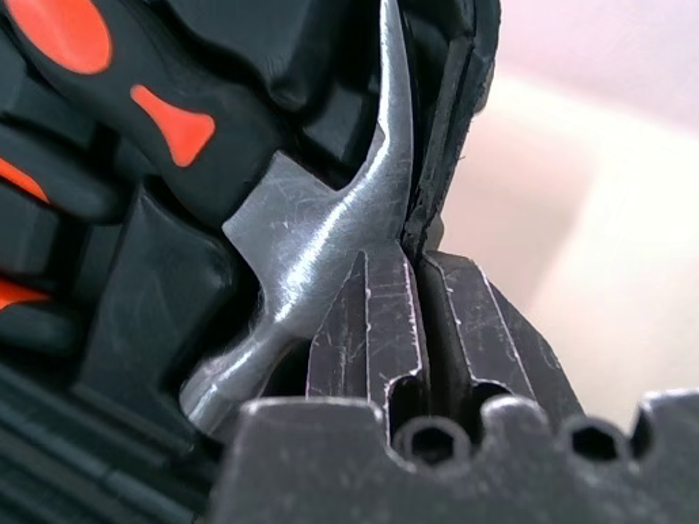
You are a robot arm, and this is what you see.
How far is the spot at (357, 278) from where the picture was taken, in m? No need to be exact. About 0.08 m.
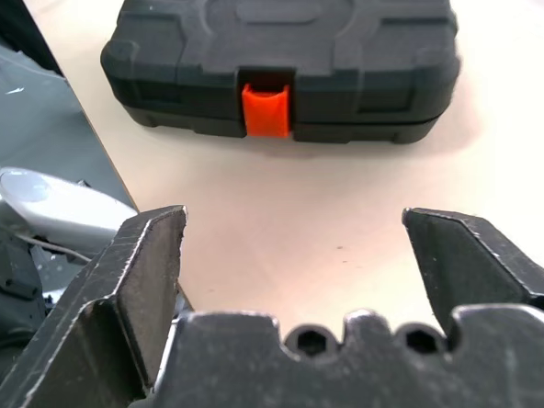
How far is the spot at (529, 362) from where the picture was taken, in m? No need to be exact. About 0.05 m.
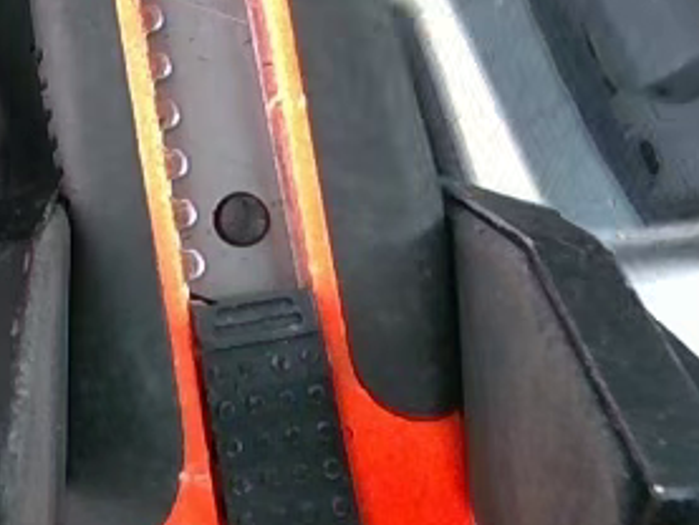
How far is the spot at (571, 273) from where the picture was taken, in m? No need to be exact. About 0.08 m.
